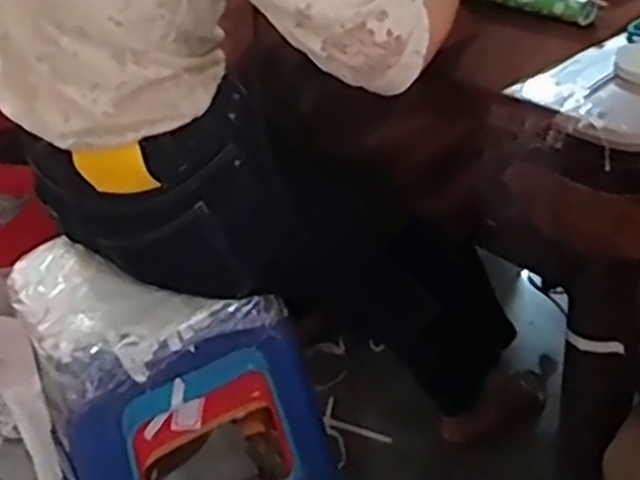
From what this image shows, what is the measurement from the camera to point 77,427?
2.707ft

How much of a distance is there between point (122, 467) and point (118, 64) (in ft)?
1.441

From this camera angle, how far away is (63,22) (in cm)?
66.2

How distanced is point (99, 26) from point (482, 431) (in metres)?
0.947

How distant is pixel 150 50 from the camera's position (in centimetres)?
68.6

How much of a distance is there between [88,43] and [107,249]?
26.8cm

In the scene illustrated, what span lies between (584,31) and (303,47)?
0.308 metres

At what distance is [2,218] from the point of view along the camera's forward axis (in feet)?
6.432

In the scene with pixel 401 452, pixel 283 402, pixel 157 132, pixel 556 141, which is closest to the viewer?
pixel 556 141

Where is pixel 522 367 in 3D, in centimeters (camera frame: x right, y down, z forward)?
(37.0, 23.1, 145.9)

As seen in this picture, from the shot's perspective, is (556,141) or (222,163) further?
(222,163)

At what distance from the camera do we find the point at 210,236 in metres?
0.803

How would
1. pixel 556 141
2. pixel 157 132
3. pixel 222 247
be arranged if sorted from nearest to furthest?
pixel 556 141 < pixel 157 132 < pixel 222 247

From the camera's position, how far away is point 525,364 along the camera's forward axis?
4.784 feet

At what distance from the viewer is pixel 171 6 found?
67.3 centimetres

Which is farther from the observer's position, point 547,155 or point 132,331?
point 132,331

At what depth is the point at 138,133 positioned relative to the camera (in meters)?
0.727

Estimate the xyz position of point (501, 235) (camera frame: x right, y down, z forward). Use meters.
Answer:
(0.177, -0.005, 0.768)

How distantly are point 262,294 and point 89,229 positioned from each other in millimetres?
206

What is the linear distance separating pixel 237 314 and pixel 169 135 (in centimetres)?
21.9

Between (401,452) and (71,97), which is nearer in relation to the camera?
(71,97)

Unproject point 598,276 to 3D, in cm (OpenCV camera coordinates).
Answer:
(25.5, 3.2, 72.6)

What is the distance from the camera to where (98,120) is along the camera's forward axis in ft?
2.331
